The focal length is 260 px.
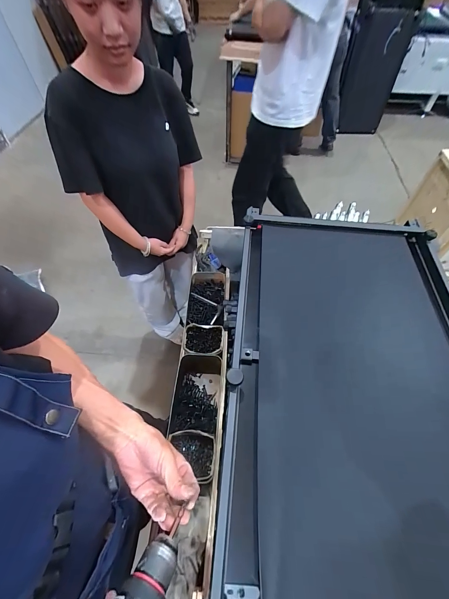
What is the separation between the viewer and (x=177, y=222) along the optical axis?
94.3 cm

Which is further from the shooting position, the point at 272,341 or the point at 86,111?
the point at 272,341

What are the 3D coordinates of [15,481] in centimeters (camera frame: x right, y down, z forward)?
(-17.3, 15.1, 21.7)

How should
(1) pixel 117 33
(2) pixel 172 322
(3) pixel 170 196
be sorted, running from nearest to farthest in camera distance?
(1) pixel 117 33, (3) pixel 170 196, (2) pixel 172 322

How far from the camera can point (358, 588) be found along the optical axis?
366 millimetres

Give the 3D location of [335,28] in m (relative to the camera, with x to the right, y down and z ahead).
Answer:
(0.412, -1.008, 0.972)

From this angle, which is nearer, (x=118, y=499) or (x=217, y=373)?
(x=118, y=499)

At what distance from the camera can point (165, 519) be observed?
0.321 meters

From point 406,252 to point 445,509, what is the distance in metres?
0.585

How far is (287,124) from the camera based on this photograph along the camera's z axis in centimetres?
115.9

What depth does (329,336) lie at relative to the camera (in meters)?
0.933

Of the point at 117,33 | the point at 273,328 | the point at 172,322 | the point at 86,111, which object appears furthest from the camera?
the point at 172,322

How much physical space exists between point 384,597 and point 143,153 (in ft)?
3.284

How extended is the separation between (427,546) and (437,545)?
13 mm

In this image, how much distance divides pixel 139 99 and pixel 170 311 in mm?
947

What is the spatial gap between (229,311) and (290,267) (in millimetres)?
247

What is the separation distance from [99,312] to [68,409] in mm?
1461

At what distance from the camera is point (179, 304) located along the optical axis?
140.5 centimetres

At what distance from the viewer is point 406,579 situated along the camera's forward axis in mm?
359

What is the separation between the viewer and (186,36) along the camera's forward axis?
1.845m

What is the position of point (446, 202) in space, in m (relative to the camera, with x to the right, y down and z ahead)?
(1.231, -0.537, 1.451)

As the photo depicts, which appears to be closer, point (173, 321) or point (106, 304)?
point (173, 321)

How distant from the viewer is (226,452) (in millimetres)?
445
